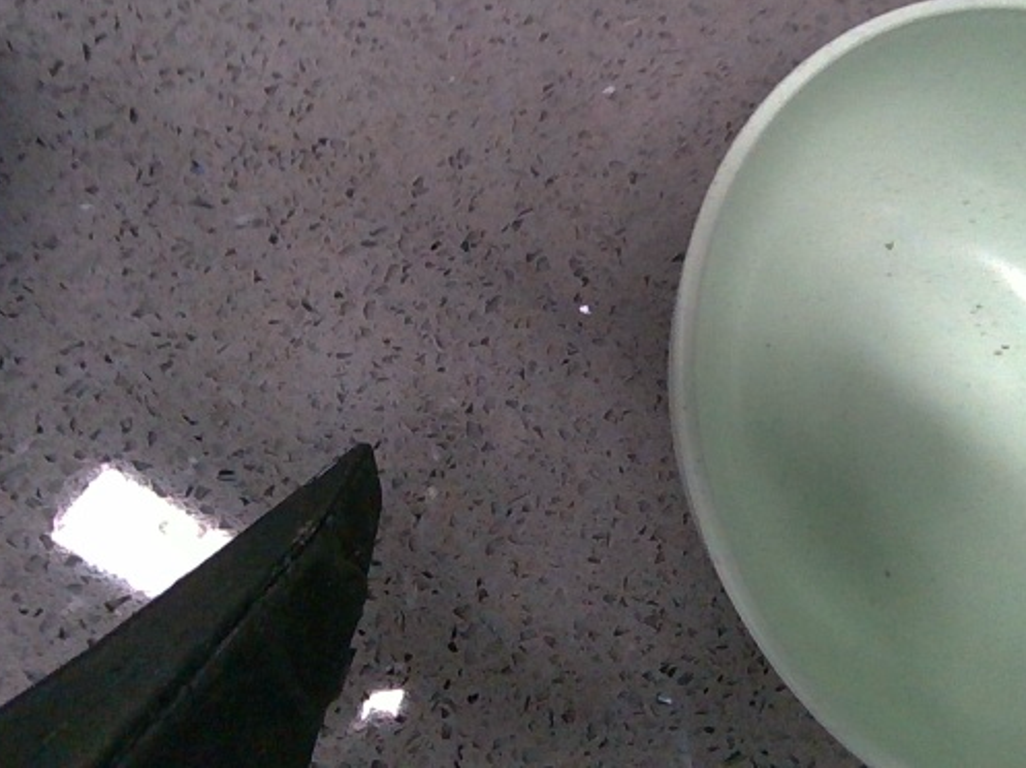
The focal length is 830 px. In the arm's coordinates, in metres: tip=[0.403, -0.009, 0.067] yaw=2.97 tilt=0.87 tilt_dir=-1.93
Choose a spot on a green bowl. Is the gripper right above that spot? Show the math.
Green bowl: at (994, 240)
Where the gripper would land: (680, 473)
Gap right in the image ~ 0.083 m
Gap up in the image ~ 0.057 m
Image right, in the arm's axes = (cos(yaw), sin(yaw)) = (cos(2.97), sin(2.97)) = (-0.985, 0.171)
Image up, in the arm's axes = (-sin(yaw), cos(yaw)) = (-0.171, -0.985)
Move = gap right * image right + gap up * image up = 0.083 * (-0.985, 0.171) + 0.057 * (-0.171, -0.985) = (-0.092, -0.042) m
New position = tip + move = (0.403, -0.009) + (-0.092, -0.042) = (0.311, -0.051) m
Distance to move = sqrt((-0.092)**2 + (-0.042)**2) = 0.101 m
Lined up (within 0.02 m)? 0.101 >= 0.02, so no
